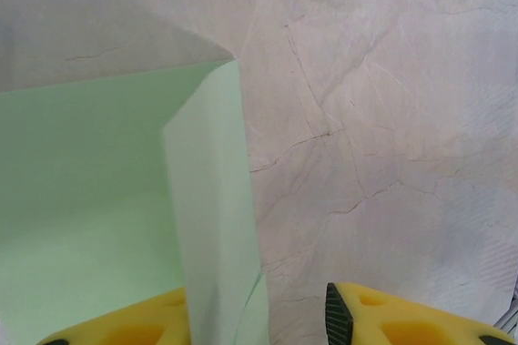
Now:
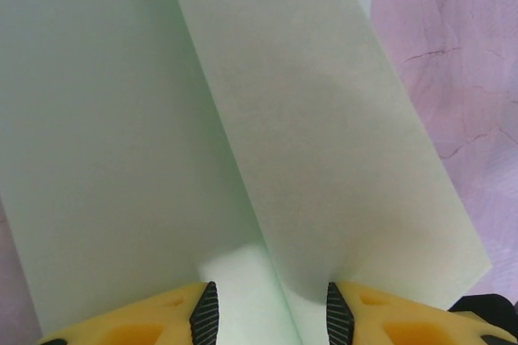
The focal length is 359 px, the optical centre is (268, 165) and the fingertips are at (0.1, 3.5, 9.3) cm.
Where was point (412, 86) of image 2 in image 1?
[301, 163]
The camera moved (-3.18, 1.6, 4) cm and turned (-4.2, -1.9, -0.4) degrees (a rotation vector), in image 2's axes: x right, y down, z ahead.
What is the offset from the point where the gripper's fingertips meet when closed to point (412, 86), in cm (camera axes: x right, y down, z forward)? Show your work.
Match in image 1: (301, 163)
Lens distortion: small
Corrected for the turn = (301, 163) rotated by (4.2, 1.9, 0.4) degrees = (313, 137)
Shift in x = 313 − 412 = -99 px
Pixels from centre = 313 − 268 = 45 px
Depth = (focal length × move right − pixels from centre × move ahead) / shift = (359 × (-3.18) − 45 × 4) / (-99) = (-1141.62 − 180) / (-99) = -1321.62 / (-99) = 13.3 cm
Right of the camera = (x − centre x) × depth / focal length = (412 − 268) × 13.3 / 359 = 5.3 cm
Down from the camera = (y − centre y) × depth / focal length = (86 − 165) × 13.3 / 359 = -2.9 cm
From the fingertips = (right, down, depth) − fingertips = (5.3, -2.9, 13.3) − (0.1, 3.5, 9.3) = (5.2, -6.4, 4.0) cm
Between the fingers? no
